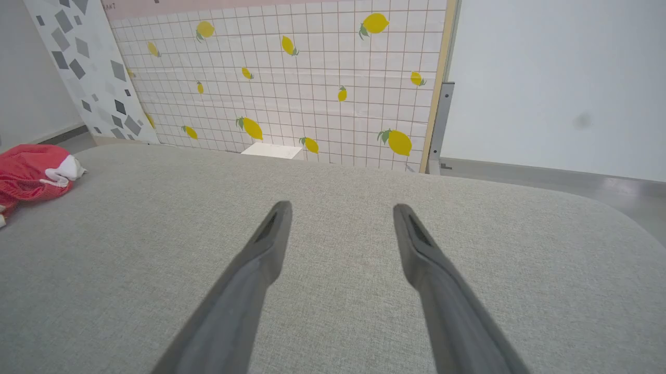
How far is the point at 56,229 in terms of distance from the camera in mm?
302

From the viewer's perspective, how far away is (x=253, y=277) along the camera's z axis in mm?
74

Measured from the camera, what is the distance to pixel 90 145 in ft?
4.170

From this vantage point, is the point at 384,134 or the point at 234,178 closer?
the point at 234,178

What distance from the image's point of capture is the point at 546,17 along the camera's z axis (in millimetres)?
645

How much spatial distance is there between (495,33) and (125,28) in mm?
1188

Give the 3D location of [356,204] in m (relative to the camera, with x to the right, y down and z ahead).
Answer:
(0.029, 0.024, 0.327)

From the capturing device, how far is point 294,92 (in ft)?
2.627

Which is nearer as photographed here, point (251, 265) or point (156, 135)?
point (251, 265)

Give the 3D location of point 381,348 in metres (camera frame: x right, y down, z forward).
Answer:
(0.036, 0.123, 0.192)

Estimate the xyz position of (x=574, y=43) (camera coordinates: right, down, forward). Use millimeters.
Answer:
(642, -380, 654)

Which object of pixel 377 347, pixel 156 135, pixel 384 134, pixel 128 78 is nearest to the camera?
pixel 377 347

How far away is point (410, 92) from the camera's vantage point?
69.0 cm

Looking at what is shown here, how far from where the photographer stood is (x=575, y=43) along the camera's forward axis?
0.653 m

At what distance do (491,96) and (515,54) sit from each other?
0.123 m

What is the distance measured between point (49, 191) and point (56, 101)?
151.6cm

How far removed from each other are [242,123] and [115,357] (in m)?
0.839

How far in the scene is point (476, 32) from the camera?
70.7 cm

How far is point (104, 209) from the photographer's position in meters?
0.331

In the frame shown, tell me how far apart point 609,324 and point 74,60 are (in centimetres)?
165.4

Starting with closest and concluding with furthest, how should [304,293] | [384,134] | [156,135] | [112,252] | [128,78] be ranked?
[304,293]
[112,252]
[384,134]
[128,78]
[156,135]

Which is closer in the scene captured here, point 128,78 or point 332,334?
point 332,334

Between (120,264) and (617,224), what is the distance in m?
0.579
